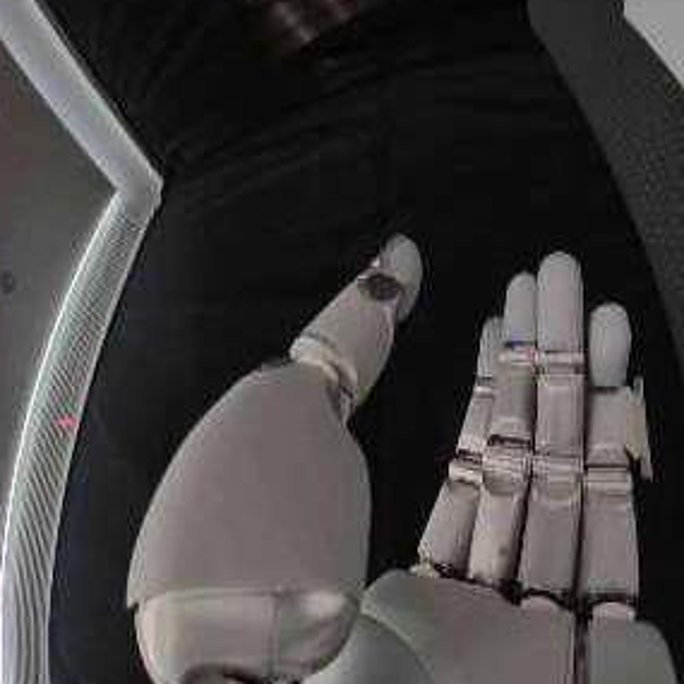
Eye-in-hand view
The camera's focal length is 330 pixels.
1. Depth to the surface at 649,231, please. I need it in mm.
196 mm
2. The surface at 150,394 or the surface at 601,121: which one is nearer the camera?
the surface at 601,121
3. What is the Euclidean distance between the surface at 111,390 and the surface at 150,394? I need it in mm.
349 mm
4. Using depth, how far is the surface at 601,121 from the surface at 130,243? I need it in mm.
1823 mm
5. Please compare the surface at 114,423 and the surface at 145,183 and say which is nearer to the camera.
the surface at 114,423
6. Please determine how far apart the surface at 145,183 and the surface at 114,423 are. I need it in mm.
1094 mm
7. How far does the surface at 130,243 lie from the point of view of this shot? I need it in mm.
1485 mm
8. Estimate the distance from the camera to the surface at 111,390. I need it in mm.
1105 mm
